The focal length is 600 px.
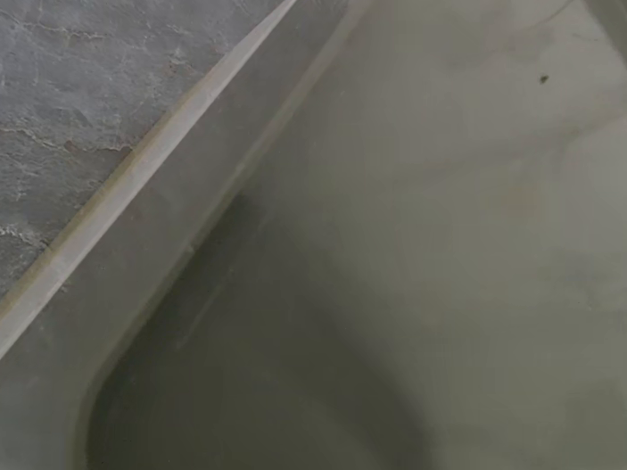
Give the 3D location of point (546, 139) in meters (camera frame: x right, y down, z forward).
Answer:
(0.058, -0.023, 0.161)

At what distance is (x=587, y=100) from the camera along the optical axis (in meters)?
0.175

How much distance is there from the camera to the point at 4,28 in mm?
269

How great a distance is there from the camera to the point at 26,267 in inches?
10.13

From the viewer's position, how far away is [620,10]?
0.618ft

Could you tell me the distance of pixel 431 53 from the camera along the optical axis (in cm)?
13.6

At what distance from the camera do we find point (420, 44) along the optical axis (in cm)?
13.4

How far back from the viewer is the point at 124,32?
31.1 centimetres

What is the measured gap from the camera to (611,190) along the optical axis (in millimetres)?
177

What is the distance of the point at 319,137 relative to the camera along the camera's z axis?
0.360ft

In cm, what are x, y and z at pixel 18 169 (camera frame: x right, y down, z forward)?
(-13.9, -2.9, 26.2)
